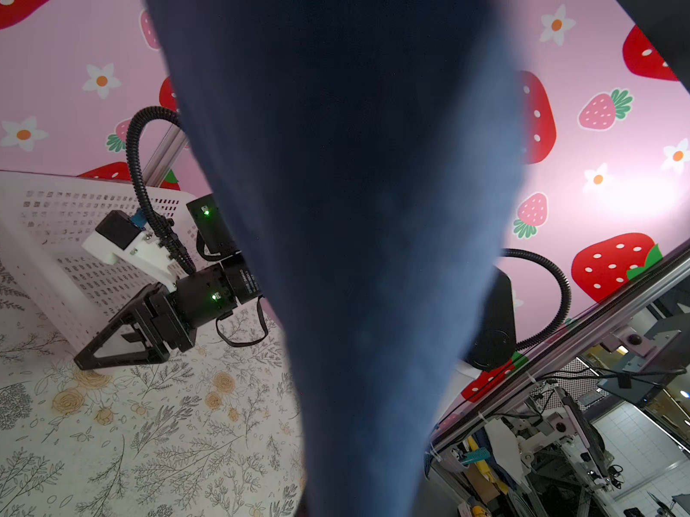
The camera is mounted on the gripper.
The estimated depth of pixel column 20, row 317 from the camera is 35.6 centimeters.
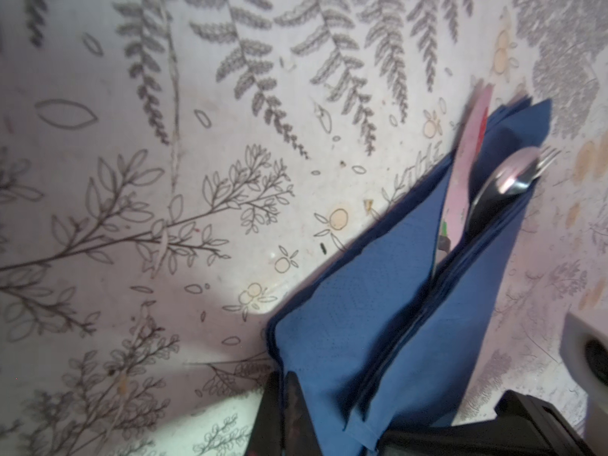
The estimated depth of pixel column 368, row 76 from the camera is 9.4 centimeters.
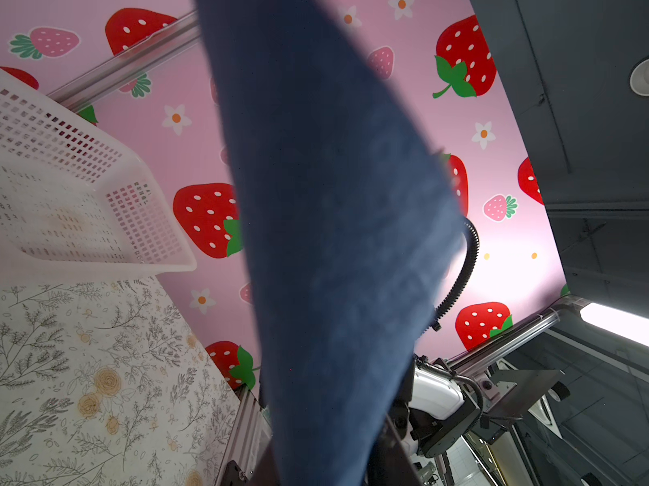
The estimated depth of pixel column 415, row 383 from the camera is 35.3 centimeters.
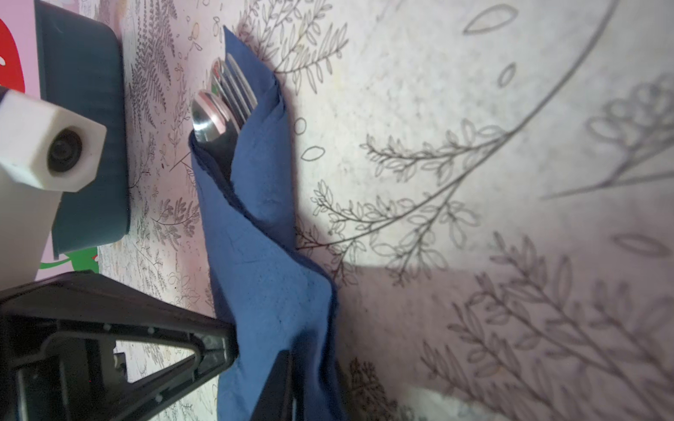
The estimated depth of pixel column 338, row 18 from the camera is 8.5 centimeters.
